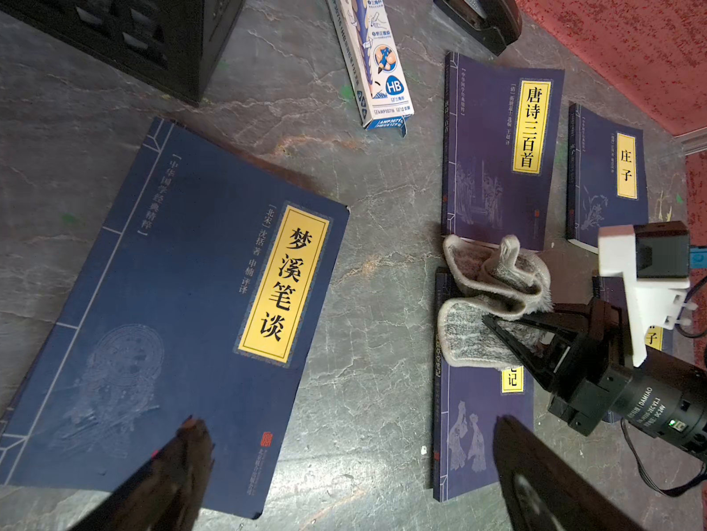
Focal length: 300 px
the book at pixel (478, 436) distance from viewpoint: 288 mm
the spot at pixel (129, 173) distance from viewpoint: 165 mm
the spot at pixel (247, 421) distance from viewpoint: 175 mm
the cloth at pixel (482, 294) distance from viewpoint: 270 mm
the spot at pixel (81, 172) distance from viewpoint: 173 mm
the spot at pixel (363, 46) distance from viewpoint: 252 mm
